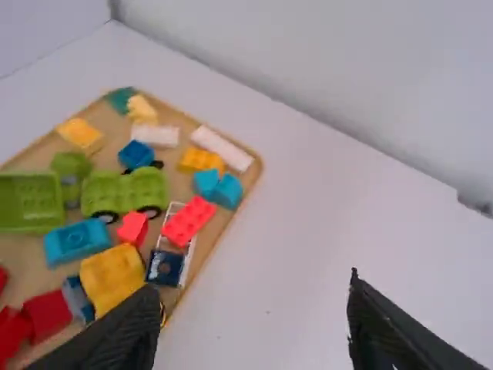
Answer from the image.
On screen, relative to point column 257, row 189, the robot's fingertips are lower.
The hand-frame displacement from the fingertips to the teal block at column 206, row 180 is 0.059 m left, 0.085 m down and 0.272 m forward.
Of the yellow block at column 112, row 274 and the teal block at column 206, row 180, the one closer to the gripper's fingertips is the yellow block.
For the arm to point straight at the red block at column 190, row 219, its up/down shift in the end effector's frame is 0.113 m down.
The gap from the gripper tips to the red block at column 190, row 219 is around 0.263 m.
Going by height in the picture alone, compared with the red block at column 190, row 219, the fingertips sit lower.
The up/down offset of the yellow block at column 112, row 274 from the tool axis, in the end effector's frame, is 0.135 m down.
